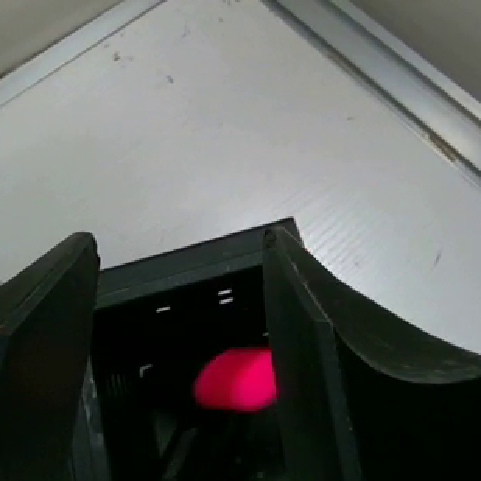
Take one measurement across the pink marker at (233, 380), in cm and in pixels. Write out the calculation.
Physical span ≈ 2.2 cm
Endpoints: (232, 349), (235, 410)
Apparent span = sqrt((235 - 232)^2 + (410 - 349)^2) = 61 px
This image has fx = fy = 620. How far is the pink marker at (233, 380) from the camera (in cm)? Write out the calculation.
Depth = focal length * physical span / apparent span = 620 * 2.2 / 61 = 22.4 cm
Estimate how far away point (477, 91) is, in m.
0.431
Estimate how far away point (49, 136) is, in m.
0.419
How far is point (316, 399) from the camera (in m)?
0.082
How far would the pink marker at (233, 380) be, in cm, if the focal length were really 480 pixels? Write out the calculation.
Depth = focal length * physical span / apparent span = 480 * 2.2 / 61 = 17.3 cm
